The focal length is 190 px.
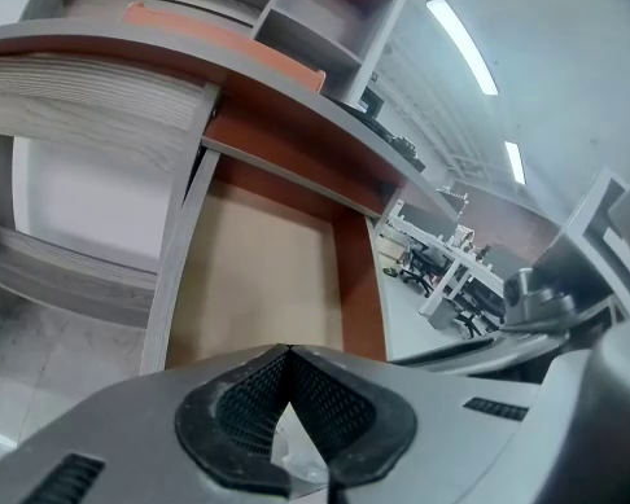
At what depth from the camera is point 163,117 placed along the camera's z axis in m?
0.096

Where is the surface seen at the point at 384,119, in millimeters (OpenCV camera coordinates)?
(1376, -2476, 3199)

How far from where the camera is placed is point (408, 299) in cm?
230.4

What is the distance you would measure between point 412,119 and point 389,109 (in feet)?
1.706

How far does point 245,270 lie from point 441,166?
5.467 meters

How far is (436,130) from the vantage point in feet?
10.757

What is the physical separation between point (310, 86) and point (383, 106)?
4.042 metres

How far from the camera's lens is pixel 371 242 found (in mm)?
223

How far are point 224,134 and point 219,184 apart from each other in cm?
7.4

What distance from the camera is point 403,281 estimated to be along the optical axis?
289.1cm

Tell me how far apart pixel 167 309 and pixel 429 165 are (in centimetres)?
521.0

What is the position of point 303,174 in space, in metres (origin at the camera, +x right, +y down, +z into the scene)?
(-0.009, -0.071, 0.168)

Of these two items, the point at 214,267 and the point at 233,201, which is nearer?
the point at 214,267

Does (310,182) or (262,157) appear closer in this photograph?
(262,157)

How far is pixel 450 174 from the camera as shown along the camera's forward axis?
432.9 centimetres

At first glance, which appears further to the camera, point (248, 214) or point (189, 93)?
point (248, 214)

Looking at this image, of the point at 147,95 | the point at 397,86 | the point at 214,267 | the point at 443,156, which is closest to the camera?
the point at 147,95

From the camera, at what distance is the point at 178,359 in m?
0.112

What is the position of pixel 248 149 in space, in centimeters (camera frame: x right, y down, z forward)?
(-5.2, -8.3, 13.8)

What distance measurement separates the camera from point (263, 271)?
18.7cm

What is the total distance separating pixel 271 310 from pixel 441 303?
2.230 meters

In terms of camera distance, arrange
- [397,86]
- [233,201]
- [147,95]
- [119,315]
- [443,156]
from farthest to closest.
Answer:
1. [443,156]
2. [397,86]
3. [119,315]
4. [233,201]
5. [147,95]

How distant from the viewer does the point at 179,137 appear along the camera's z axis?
10.9cm
